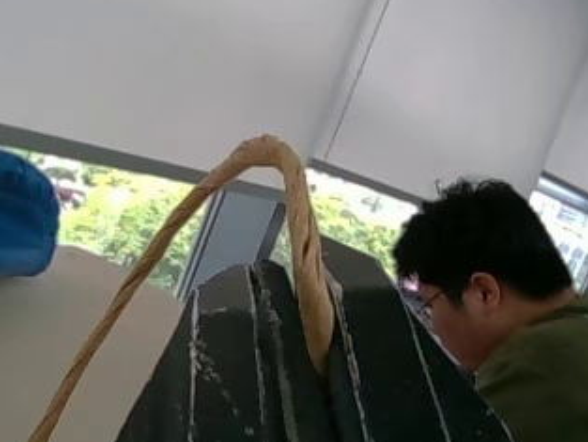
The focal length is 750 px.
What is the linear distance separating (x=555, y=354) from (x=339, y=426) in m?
0.907

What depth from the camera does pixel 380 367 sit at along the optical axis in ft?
0.217

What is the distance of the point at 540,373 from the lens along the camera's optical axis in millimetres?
901

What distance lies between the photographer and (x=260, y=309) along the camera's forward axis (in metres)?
0.074

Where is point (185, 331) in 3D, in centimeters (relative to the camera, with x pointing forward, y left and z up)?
(7.0, 1.0, -1.1)

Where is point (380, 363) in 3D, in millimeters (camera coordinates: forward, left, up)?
(66, -7, -13)

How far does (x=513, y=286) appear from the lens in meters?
1.029

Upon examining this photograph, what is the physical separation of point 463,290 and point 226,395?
3.326 ft

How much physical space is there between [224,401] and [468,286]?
3.318ft

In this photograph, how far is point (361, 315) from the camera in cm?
7.2

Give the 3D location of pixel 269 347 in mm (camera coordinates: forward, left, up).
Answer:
(69, 2, -12)

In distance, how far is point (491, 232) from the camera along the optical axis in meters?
1.041

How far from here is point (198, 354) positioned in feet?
0.218

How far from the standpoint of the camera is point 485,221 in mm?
1049

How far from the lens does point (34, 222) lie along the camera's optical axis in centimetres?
68.1
